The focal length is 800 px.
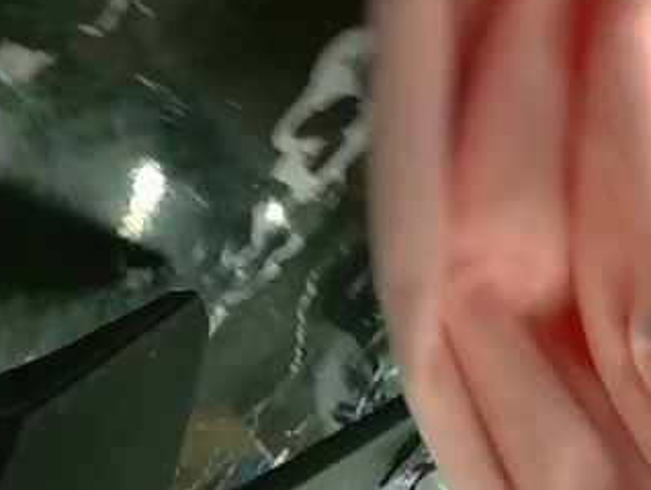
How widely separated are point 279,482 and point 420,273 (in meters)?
0.248

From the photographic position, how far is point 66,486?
0.102m

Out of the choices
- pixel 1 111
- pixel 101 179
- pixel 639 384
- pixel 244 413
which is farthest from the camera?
pixel 244 413

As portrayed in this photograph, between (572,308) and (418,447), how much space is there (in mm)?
331

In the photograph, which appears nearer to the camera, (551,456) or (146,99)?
(146,99)

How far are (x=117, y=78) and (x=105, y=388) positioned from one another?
4.1cm

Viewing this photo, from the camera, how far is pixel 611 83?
0.117 metres

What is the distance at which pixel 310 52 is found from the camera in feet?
0.412

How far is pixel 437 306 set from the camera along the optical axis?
13.6 centimetres

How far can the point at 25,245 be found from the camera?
11.9cm

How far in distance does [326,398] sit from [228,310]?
120mm

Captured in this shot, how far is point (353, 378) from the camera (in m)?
0.292

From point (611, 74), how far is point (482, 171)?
0.025 metres

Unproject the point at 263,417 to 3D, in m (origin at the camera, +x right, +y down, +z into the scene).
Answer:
(-0.018, 0.053, 0.254)

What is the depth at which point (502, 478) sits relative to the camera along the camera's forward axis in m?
0.151

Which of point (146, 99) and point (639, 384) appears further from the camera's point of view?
point (639, 384)

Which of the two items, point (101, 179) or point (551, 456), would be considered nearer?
point (101, 179)

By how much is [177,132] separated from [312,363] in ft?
0.455

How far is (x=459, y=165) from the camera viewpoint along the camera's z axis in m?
0.124

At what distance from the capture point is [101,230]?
12.8 centimetres

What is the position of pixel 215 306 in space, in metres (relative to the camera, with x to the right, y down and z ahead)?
(-0.022, 0.013, 0.174)

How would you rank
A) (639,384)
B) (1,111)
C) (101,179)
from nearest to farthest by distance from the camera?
1. (1,111)
2. (101,179)
3. (639,384)

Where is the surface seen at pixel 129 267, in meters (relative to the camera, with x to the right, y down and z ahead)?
(-0.032, 0.004, 0.141)
